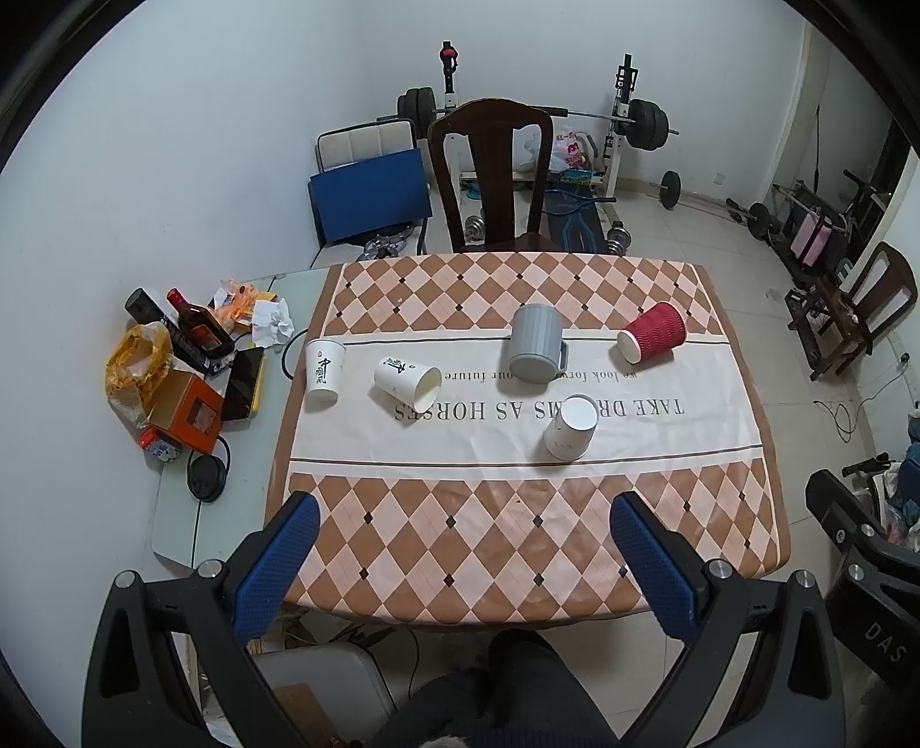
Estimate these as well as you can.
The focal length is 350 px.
Q: To look directly at the orange box located at 187,412, should a person facing the camera head-on turn left or right?
1: right
2: left
A: 1
Q: Suppose a calibration error shifted a marker from the red ribbed cup located at 653,332 to the white paper cup located at 324,374. In which direction is the shift, left or right?
1: left
2: right
A: 1
Q: On the horizontal interval spanning the centers of the grey mug and the bottle located at 199,325, which end, right or left, is the bottle located at 199,325 at?
1: right
2: left
A: 2
Q: If the aim is to nudge the white paper cup located at 324,374 so it ends up further from the grey mug, should the gripper contact the white paper cup located at 324,374 on its left or right side from the camera's perspective?
1: left
2: right
A: 2
